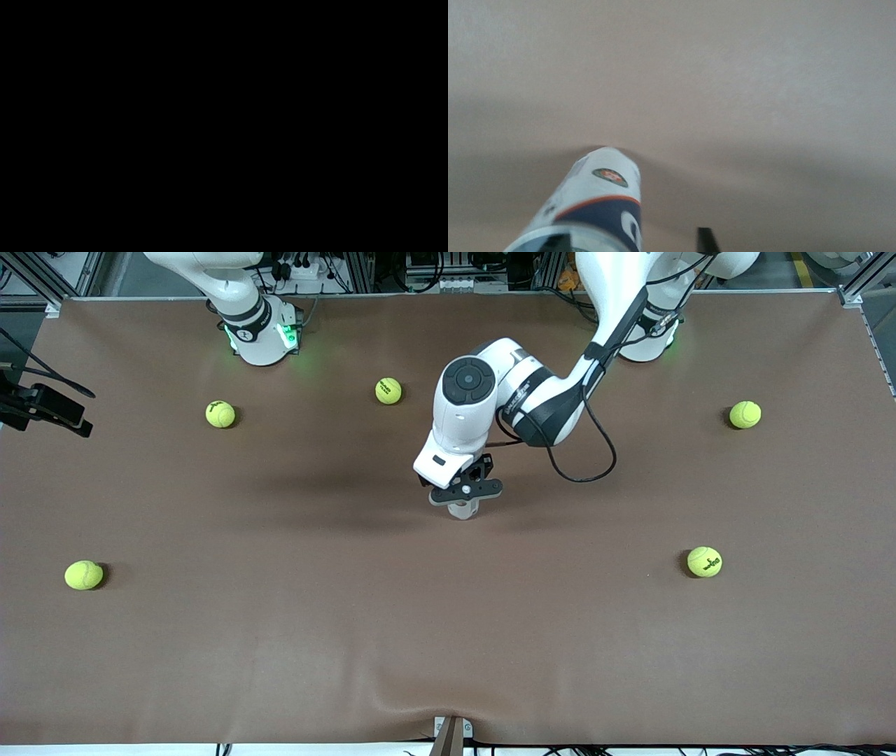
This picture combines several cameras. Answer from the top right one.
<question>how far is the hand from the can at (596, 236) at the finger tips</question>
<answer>I estimate 0.030 m.</answer>
